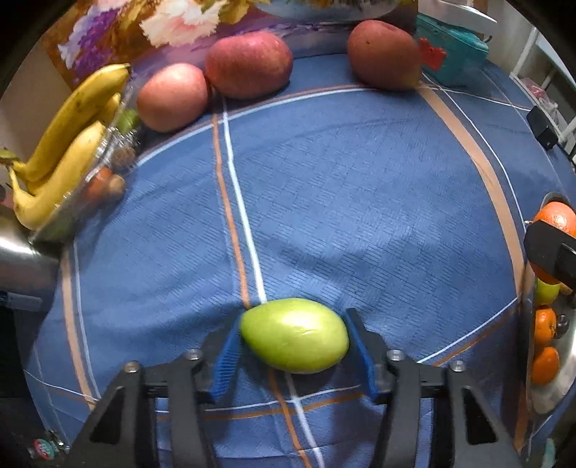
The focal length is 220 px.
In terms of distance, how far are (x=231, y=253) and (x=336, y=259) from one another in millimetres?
65

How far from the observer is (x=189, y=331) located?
12.6 centimetres

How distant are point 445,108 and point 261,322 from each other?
0.247m

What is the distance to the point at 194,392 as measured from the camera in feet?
0.184

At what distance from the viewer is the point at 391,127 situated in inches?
5.59

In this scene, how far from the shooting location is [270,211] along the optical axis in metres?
0.139

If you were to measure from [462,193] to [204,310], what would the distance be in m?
0.199

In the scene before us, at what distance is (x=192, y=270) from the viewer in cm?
13.6

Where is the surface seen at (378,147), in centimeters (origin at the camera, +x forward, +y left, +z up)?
(13.9, -6.4, 7.7)

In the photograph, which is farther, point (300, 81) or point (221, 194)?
point (300, 81)

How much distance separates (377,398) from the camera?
0.204 ft

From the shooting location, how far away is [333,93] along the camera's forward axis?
157 millimetres

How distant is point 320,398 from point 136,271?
0.520 feet

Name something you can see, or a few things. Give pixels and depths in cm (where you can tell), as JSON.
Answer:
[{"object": "clear dish", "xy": [108, 151]}, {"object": "blue cloth", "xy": [360, 202], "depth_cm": 13.3}, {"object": "bananas", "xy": [68, 140]}, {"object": "small green fruit", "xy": [294, 335], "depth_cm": 9.3}]

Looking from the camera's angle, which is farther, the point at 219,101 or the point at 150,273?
the point at 219,101

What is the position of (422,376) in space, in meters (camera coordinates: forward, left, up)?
(0.065, -0.051, -0.048)

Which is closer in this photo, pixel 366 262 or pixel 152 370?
pixel 152 370

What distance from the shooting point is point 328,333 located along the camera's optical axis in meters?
0.095
